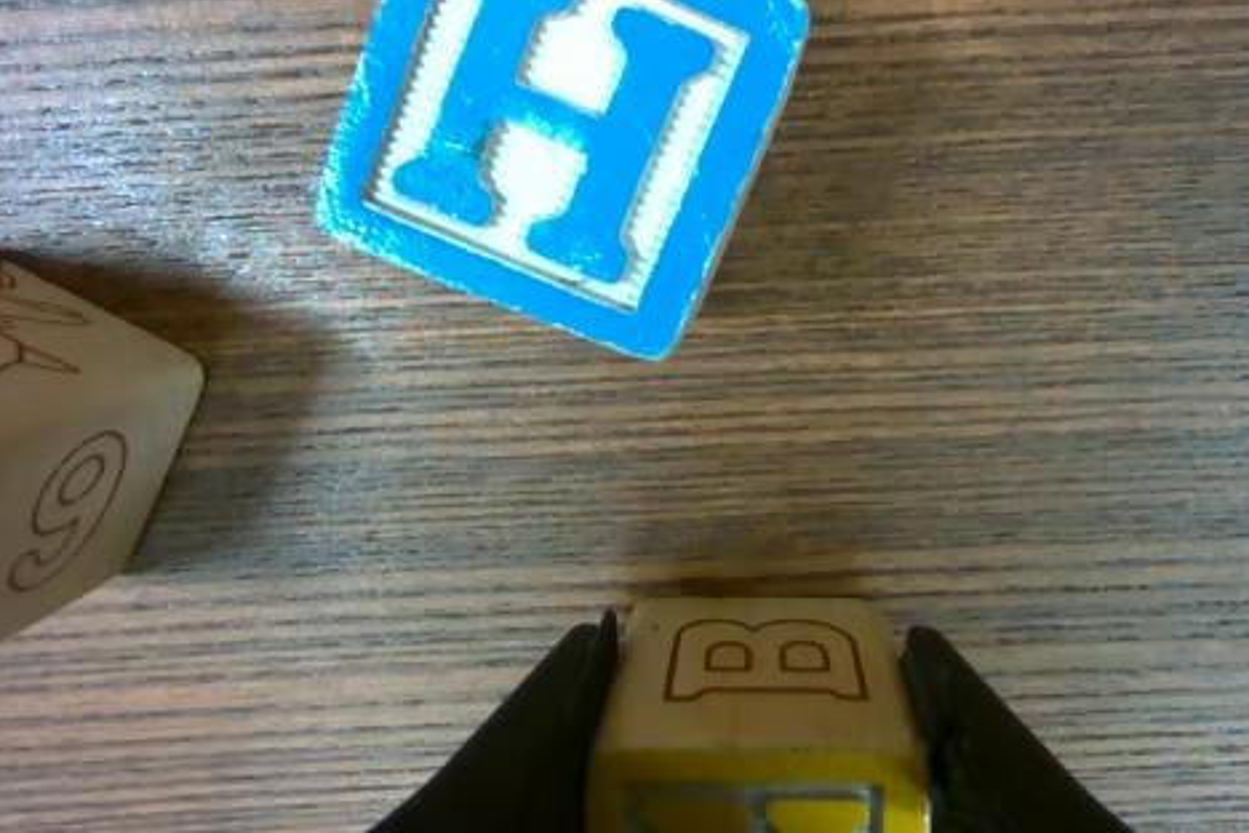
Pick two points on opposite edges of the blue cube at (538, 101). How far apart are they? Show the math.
Physical size ≈ 3.2 cm
Opposite edges: (368, 36), (749, 183)
Size in pixels = √((749 − 368)² + (183 − 36)²) = 408 px
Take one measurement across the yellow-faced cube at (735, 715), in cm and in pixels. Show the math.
Physical size ≈ 2.8 cm
Opposite edges: (604, 715), (911, 715)
Size in pixels = 911 − 604 = 307 px
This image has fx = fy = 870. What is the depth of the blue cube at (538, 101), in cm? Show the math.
Distance = focal length × physical size / size in pixels = 870 × 3.2 / 408 = 6.8 cm
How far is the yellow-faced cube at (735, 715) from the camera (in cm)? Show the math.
Distance = focal length × physical size / size in pixels = 870 × 2.8 / 307 = 7.9 cm
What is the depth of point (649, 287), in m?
0.07
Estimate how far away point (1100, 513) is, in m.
0.10
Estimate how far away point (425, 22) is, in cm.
6.8
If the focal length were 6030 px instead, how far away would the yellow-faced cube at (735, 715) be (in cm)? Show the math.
Distance = focal length × physical size / size in pixels = 6030 × 2.8 / 307 = 55.0 cm
